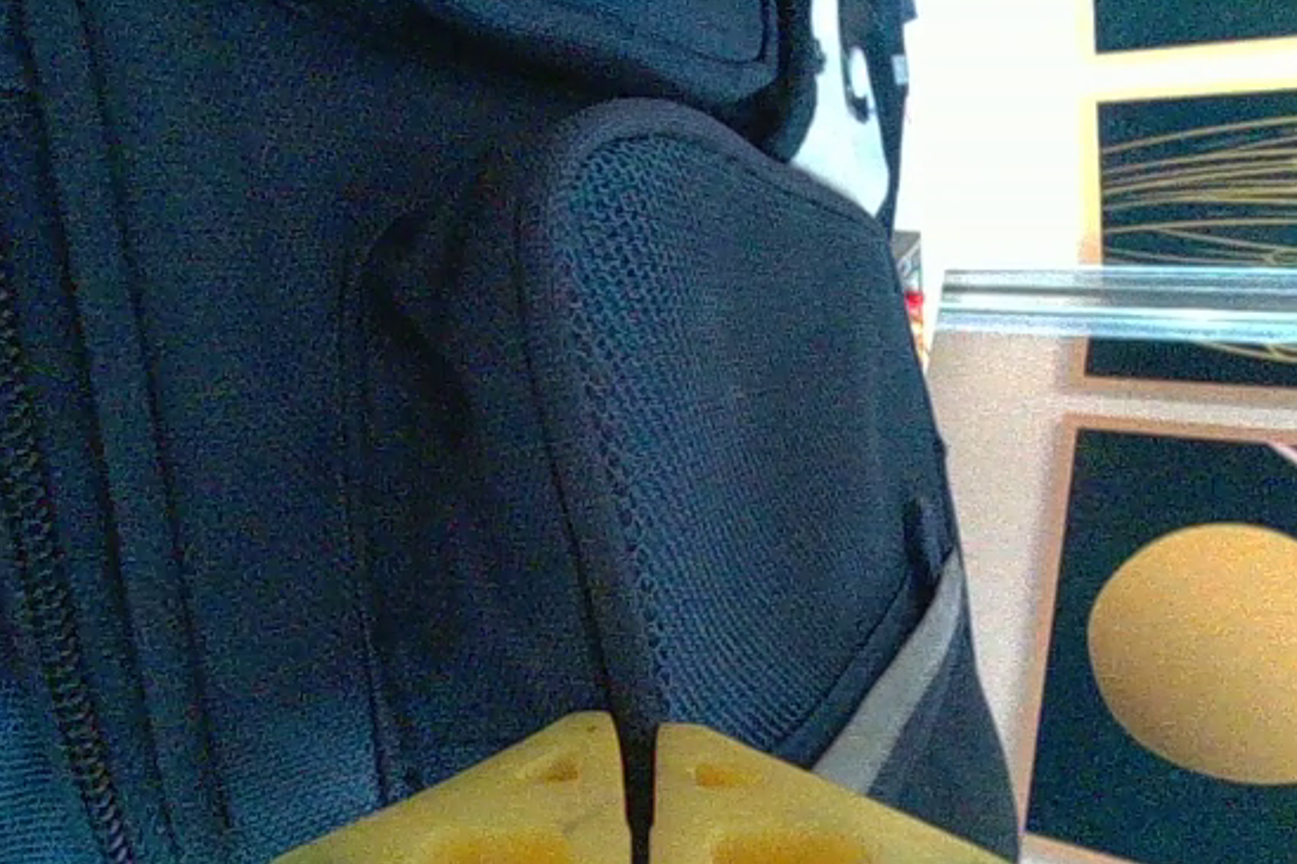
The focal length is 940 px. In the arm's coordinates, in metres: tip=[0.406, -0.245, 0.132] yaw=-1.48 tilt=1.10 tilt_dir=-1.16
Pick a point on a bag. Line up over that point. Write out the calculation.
Bag: at (218, 334)
Where the gripper would land: (306, 681)
Error right in the picture ≈ -0.001 m
Error up in the picture ≈ 0.042 m
Picture right, in the arm's axes = (cos(yaw), sin(yaw)) = (cos(-1.48), sin(-1.48)) = (0.091, -0.996)
Picture up, in the arm's axes = (-sin(yaw), cos(yaw)) = (0.996, 0.091)
Move = error right · picture right + error up · picture up = -0.001 · (0.091, -0.996) + 0.042 · (0.996, 0.091) = (0.042, 0.005) m
Target = tip + move = (0.406, -0.245) + (0.042, 0.005) = (0.448, -0.240) m
Distance to move = √(0.042² + 0.005²) = 0.042 m
Lined up before moving (within 0.02 m)? 0.042 ≥ 0.02, so no
